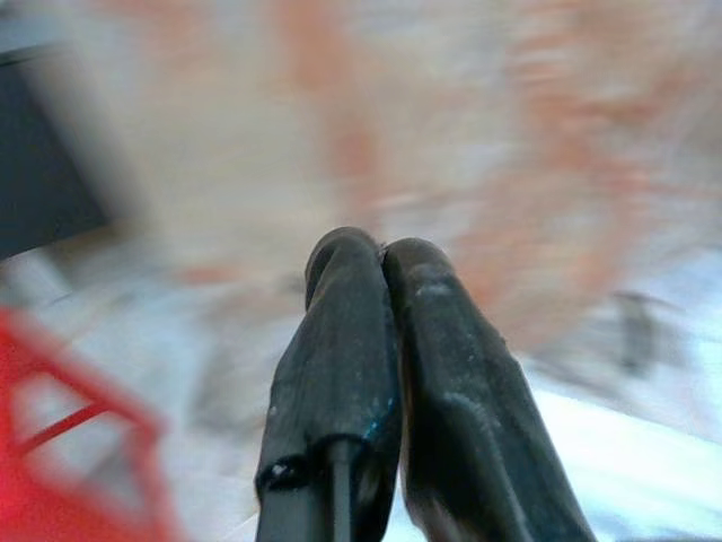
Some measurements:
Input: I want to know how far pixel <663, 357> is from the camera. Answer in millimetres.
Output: around 869 mm
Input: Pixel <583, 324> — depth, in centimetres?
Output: around 75.6 cm
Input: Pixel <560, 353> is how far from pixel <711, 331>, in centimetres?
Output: around 36.2 cm
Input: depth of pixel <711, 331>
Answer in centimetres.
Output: around 88.1 cm
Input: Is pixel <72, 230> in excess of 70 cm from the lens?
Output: yep
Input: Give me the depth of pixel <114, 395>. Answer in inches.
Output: around 31.9 in
